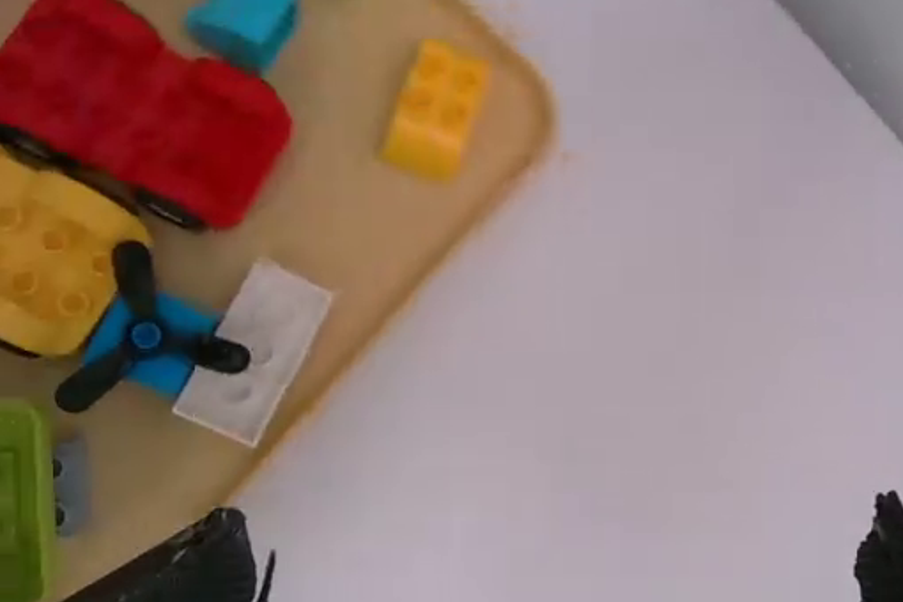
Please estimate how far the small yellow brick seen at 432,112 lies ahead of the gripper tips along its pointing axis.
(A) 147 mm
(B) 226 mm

(B)

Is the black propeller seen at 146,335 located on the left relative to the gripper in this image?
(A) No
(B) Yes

(B)

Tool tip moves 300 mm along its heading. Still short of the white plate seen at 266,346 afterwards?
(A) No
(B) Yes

(A)

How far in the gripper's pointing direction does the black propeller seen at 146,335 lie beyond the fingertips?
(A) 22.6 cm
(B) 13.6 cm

(B)

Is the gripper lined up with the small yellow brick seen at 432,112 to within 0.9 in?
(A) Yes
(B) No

(B)

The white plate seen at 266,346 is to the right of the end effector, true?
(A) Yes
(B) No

(B)

